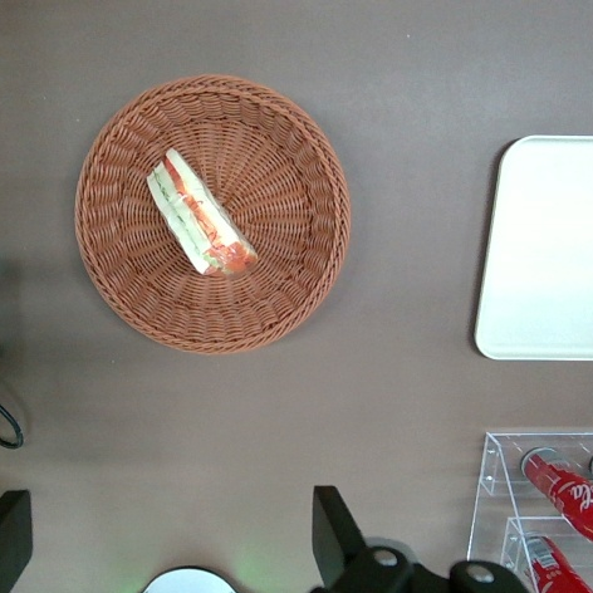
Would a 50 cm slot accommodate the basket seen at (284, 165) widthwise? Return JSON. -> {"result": true}
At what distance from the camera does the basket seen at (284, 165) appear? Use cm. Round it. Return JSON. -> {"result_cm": 55}
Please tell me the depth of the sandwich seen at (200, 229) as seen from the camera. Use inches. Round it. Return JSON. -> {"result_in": 18}
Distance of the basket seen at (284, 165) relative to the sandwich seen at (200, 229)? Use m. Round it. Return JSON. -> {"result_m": 0.14}
